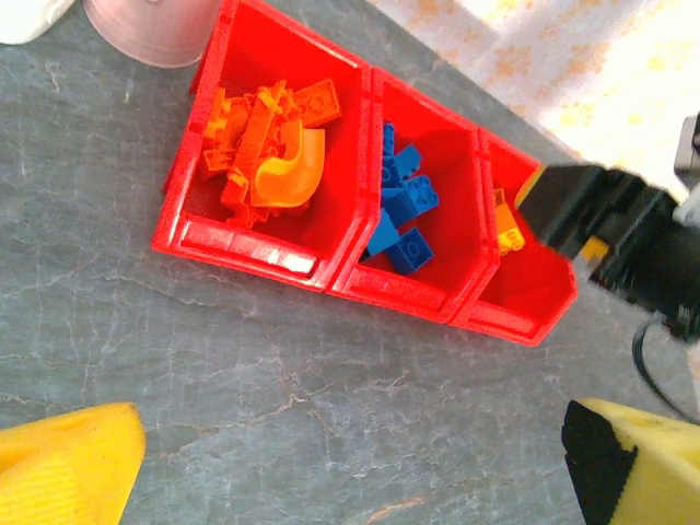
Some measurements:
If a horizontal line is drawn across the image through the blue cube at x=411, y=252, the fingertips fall below it.
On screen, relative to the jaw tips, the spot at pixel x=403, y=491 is lower.
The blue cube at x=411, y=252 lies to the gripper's right.
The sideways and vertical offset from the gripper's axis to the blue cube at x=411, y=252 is 5.4cm to the right and 8.6cm down.
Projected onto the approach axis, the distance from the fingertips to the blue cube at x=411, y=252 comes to 28.2cm.
